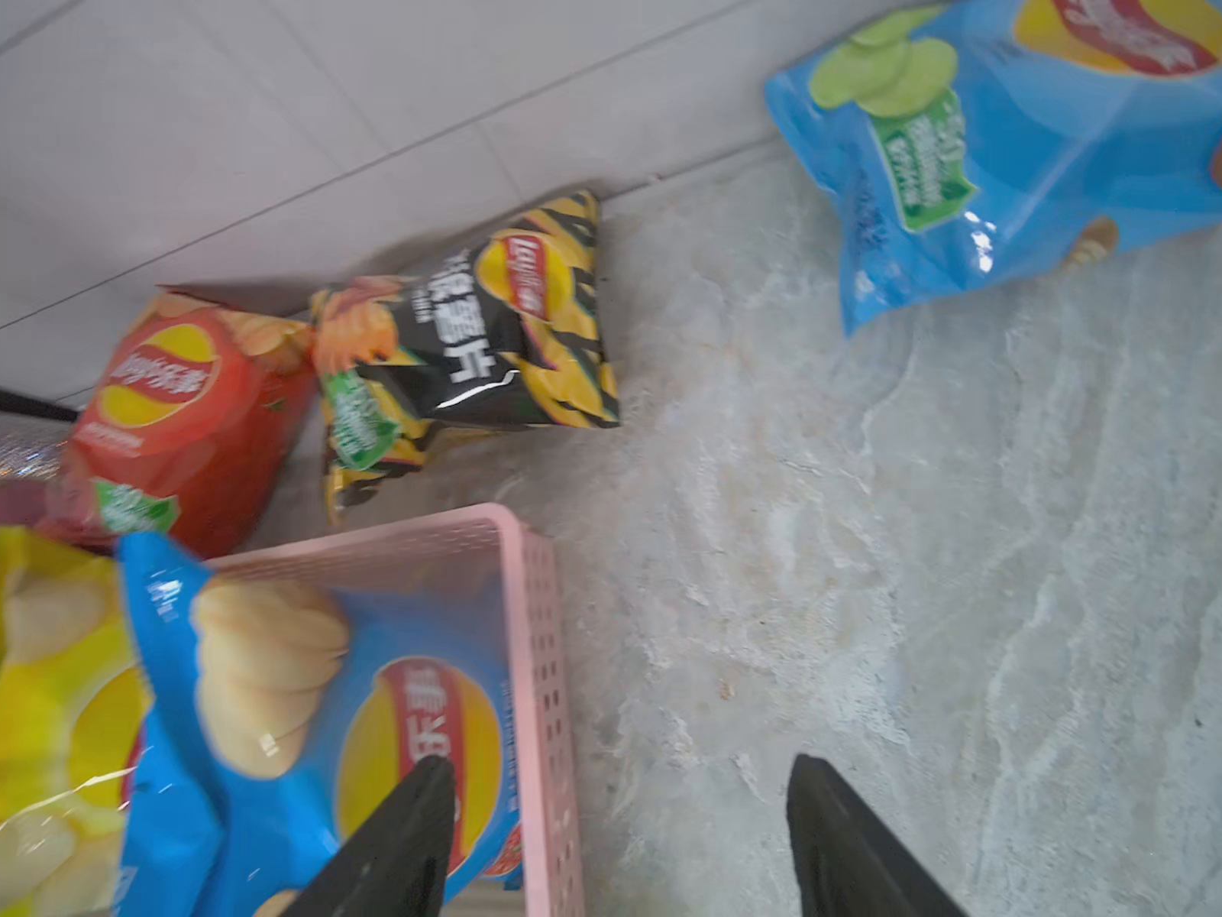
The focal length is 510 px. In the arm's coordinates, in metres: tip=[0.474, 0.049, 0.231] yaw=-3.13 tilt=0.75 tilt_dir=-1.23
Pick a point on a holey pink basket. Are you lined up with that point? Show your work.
Holey pink basket: at (431, 552)
Going straight down, the gripper lands at: (733, 672)
Offset right in the picture ≈ -0.169 m
Offset up in the picture ≈ 0.063 m
Picture right, in the arm's axes = (cos(yaw), sin(yaw)) = (cos(-3.13), sin(-3.13)) = (-1.000, -0.012)
Picture up, in the arm's axes = (-sin(yaw), cos(yaw)) = (0.012, -1.000)
Move = offset right × picture right + offset up × picture up = -0.169 × (-1.000, -0.012) + 0.063 × (0.012, -1.000) = (0.170, -0.061) m
Goal = tip + move = (0.474, 0.049) + (0.170, -0.061) = (0.644, -0.012) m
Distance to move = √(0.170² + (-0.061)²) = 0.181 m
Lined up (within 0.02 m)? 0.181 ≥ 0.02, so no
